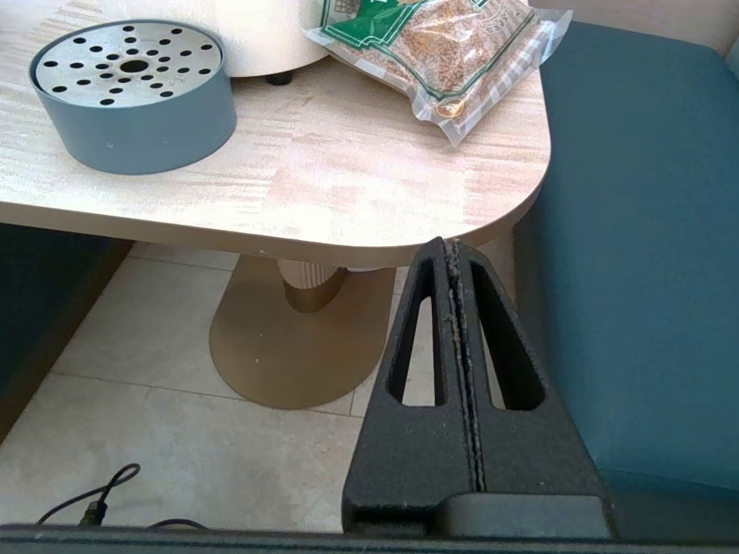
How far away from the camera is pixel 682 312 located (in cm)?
65.6

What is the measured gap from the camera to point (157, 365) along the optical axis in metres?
1.06

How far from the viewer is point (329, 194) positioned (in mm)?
332

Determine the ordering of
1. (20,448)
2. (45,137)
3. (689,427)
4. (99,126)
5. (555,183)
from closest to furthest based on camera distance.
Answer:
1. (99,126)
2. (45,137)
3. (689,427)
4. (555,183)
5. (20,448)

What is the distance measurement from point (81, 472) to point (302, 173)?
86.7cm

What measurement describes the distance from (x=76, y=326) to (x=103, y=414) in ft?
0.71

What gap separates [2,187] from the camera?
329 mm

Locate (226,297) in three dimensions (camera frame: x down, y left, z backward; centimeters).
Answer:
(4.6, 32.7, -115.9)

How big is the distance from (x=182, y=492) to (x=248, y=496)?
11.8cm

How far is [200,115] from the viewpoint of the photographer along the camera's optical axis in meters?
0.34

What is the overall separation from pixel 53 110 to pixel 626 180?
836 mm

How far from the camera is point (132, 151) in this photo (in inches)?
12.64

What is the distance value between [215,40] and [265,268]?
2.867 ft

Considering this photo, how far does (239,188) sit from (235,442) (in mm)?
746

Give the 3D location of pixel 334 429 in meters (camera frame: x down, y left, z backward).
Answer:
(0.297, 0.068, -0.969)

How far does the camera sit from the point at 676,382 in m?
0.59

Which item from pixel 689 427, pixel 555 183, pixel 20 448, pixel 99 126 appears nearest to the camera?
pixel 99 126

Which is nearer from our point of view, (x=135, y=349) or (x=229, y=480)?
(x=229, y=480)

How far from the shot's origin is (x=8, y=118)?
14.85 inches

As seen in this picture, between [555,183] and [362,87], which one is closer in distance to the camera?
[362,87]

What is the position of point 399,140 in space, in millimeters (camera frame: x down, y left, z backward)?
(-104, -23, -374)

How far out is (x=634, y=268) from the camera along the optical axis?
70.7 centimetres

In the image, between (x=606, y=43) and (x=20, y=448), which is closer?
(x=20, y=448)
